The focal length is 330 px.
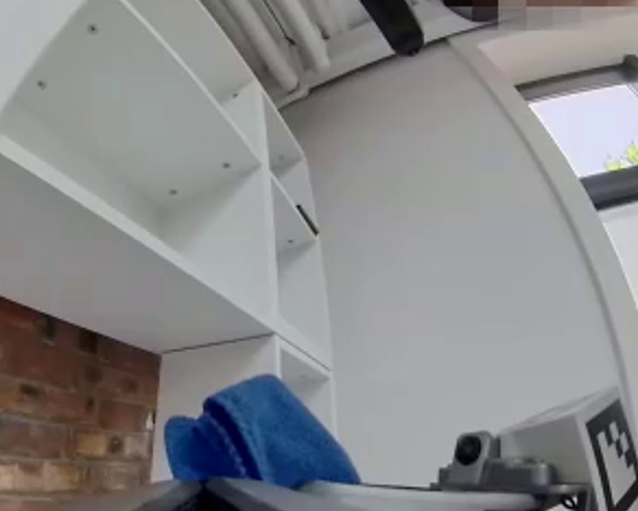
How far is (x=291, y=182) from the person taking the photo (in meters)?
0.987

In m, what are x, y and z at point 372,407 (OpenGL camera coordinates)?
(0.179, -0.442, -0.959)

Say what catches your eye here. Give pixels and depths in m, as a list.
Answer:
- cloth (265, 431): 0.126 m

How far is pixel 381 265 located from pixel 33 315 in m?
1.027

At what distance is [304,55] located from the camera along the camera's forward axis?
138.2cm

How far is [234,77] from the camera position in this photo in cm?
76.3

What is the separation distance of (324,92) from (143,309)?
1.660 meters

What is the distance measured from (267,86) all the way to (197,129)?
112.1cm

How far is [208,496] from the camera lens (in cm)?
8.5

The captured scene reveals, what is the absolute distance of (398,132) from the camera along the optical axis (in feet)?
4.695

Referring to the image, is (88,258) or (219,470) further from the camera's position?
(88,258)

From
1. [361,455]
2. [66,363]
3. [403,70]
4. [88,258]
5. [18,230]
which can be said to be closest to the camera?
[18,230]

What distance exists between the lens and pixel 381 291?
112.9 centimetres

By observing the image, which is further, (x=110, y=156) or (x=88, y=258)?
(x=110, y=156)

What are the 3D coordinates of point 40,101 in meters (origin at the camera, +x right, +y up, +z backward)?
(-0.404, 0.267, -0.380)

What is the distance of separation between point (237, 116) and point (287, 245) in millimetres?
333

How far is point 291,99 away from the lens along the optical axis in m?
1.522

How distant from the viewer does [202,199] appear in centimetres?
63.0
